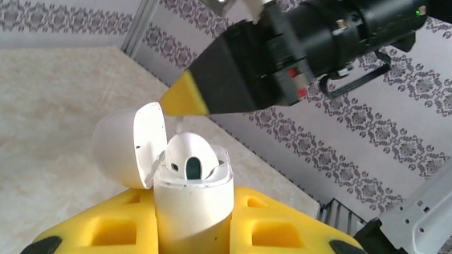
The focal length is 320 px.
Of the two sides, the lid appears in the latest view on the left.
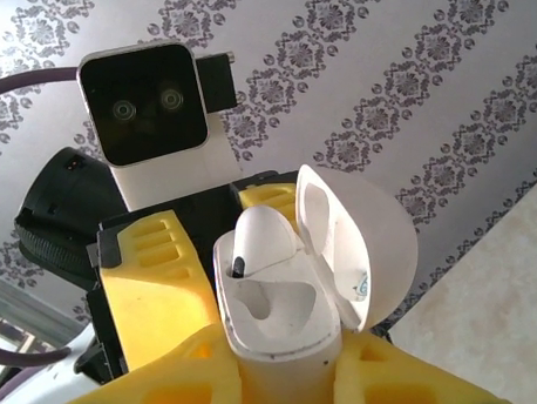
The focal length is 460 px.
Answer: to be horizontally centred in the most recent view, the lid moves left.
